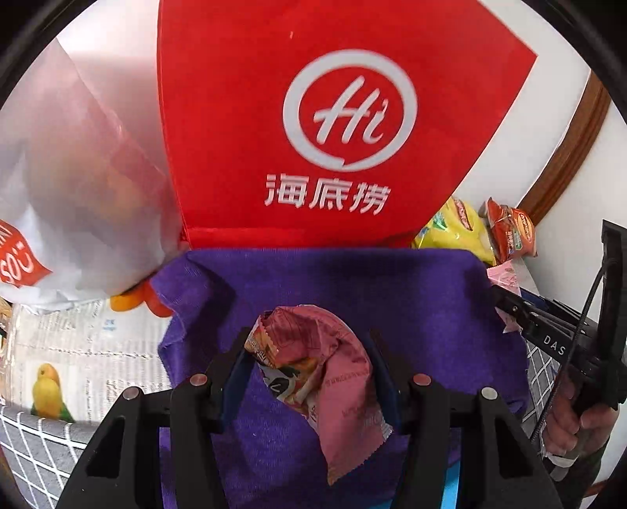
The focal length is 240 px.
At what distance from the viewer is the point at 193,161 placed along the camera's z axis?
0.127 m

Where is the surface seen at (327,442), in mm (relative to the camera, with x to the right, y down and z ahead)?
(6, 62, 71)

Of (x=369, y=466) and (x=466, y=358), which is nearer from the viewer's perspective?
(x=369, y=466)

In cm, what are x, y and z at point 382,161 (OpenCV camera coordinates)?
(5.1, -7.7, 15.0)

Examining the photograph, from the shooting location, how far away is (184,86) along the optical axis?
0.277 ft

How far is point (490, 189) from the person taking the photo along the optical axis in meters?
0.358

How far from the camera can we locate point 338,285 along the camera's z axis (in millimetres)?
227

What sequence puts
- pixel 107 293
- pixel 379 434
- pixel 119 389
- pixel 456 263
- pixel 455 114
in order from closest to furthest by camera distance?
pixel 379 434 < pixel 455 114 < pixel 119 389 < pixel 107 293 < pixel 456 263

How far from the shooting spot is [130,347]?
15.7 cm

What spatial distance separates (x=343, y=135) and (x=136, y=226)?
0.545ft

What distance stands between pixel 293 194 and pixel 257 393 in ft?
0.492

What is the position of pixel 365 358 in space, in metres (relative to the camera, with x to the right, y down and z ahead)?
(0.021, 0.032, 0.085)

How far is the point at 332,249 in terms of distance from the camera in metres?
0.212

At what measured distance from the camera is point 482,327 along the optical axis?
0.227 metres

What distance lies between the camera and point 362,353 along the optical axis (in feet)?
0.281

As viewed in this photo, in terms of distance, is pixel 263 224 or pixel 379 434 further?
pixel 263 224

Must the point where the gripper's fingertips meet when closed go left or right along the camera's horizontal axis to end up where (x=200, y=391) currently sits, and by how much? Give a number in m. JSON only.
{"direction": "left", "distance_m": 0.035}

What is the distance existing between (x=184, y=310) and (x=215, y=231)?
7.0 centimetres

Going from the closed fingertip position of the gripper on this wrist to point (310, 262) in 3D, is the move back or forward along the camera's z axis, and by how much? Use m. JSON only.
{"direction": "forward", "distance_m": 0.080}

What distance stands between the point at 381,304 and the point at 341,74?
19.7cm

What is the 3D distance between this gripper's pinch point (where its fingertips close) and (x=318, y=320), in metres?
0.041

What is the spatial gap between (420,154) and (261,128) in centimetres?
11.0

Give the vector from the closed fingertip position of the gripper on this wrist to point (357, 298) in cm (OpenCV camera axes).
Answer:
(4.6, -1.0, 9.5)

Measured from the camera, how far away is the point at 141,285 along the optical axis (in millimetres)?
190

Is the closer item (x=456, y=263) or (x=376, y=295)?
(x=376, y=295)

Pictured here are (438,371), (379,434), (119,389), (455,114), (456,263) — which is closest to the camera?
(379,434)

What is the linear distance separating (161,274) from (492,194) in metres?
0.561
